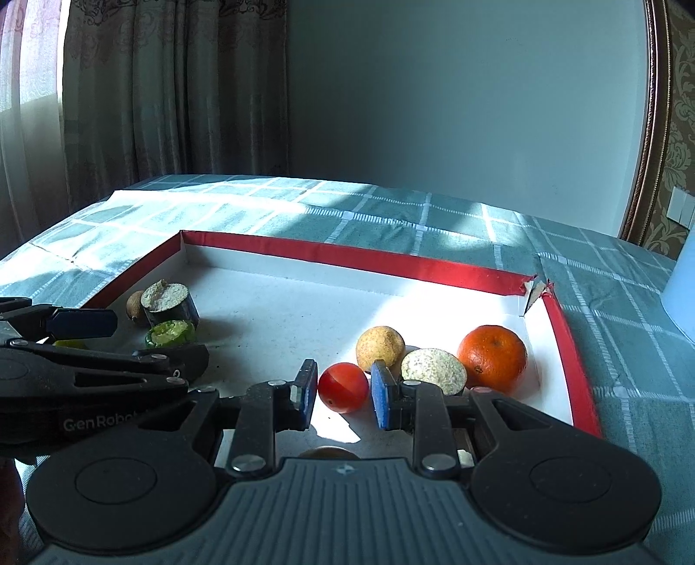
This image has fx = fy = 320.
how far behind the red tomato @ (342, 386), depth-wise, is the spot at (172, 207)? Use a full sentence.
Relative to the red tomato @ (342, 386), the spot at (172, 207) is further back by 0.285 meters.

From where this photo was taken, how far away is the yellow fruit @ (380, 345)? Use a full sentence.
From the viewpoint of this photo, the yellow fruit @ (380, 345) is 0.175 meters away.

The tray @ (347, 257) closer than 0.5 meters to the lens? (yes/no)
Yes.

